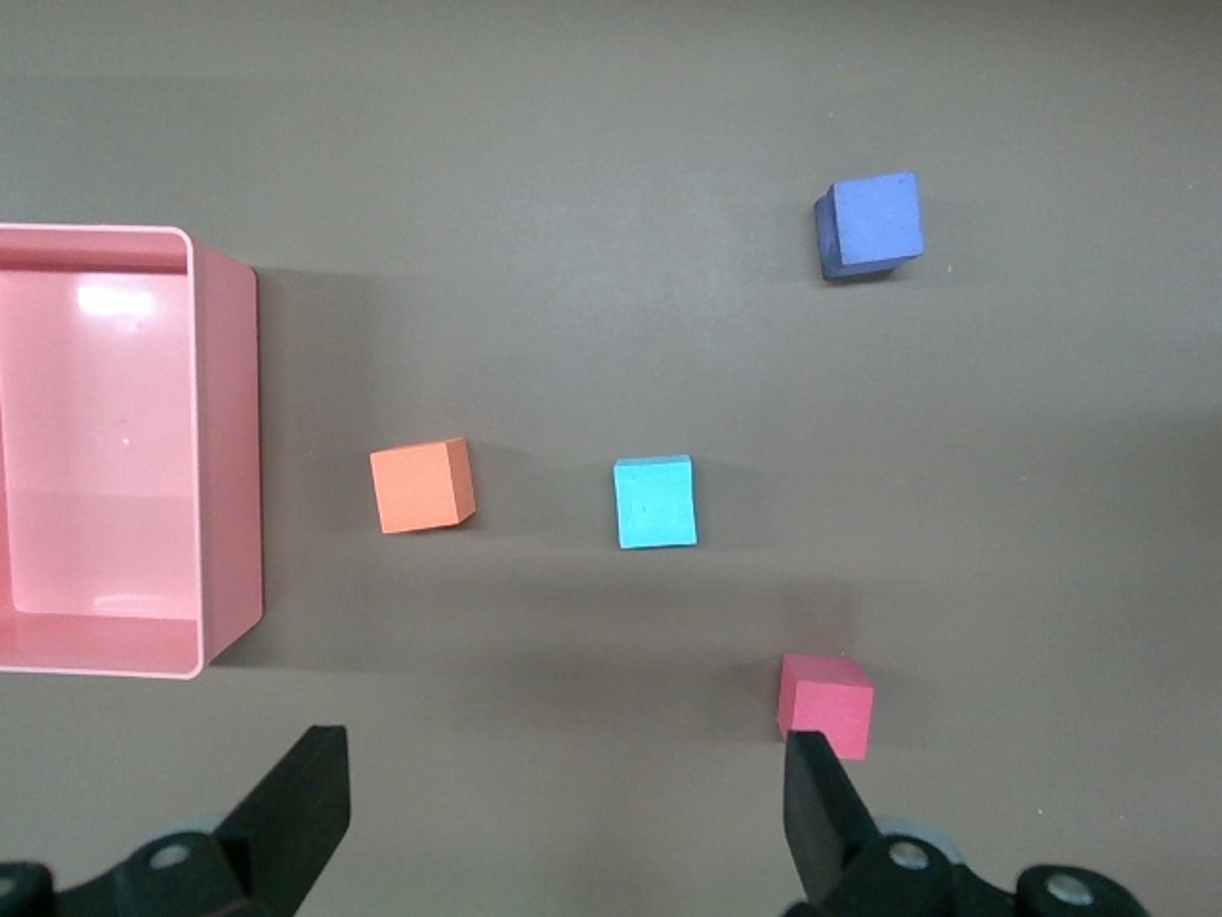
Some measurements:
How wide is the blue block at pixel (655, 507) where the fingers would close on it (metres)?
0.055 m
